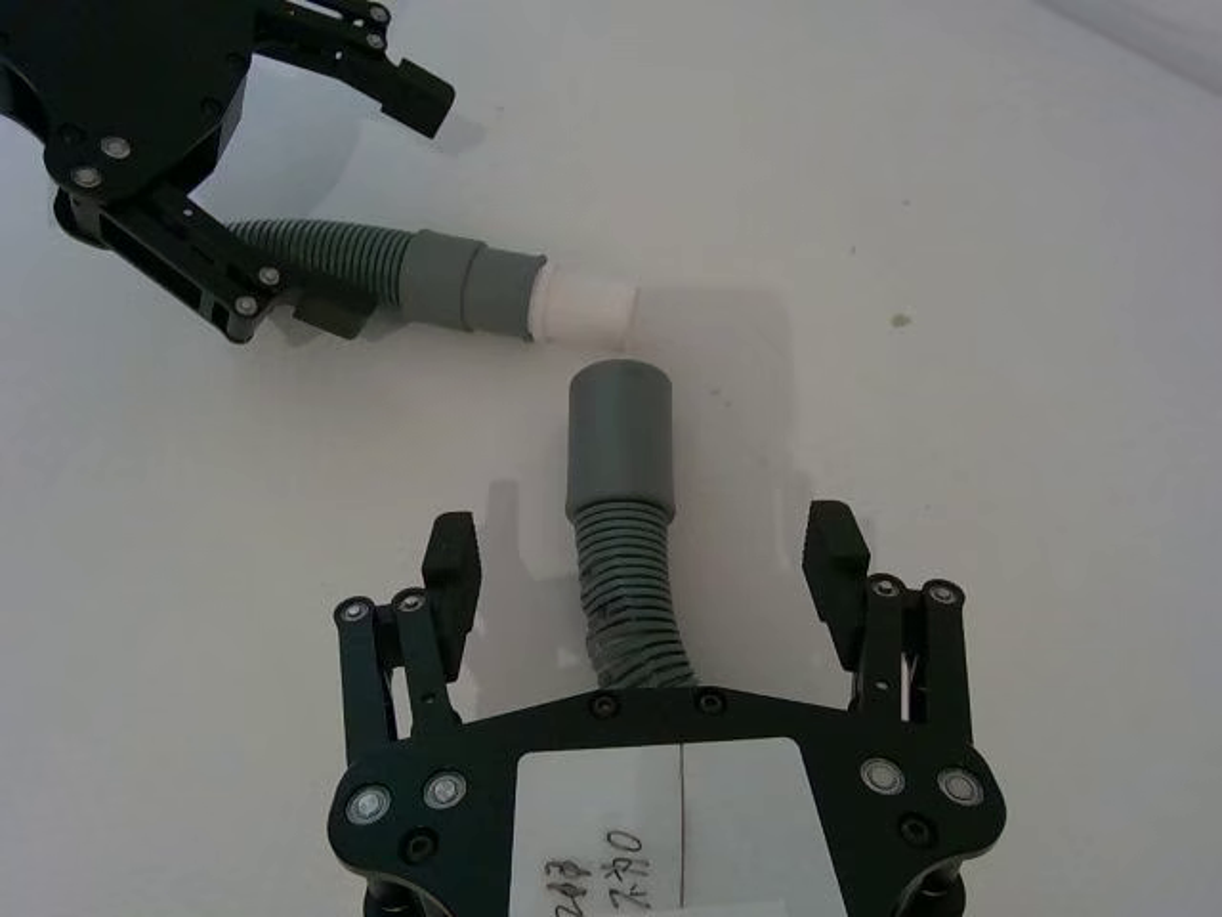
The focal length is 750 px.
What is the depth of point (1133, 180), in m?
0.216
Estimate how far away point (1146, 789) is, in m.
0.155
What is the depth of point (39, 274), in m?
0.231
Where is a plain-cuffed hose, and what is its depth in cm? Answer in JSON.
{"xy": [629, 595], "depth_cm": 14.9}
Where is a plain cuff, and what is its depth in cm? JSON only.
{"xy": [621, 430], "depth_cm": 16.7}
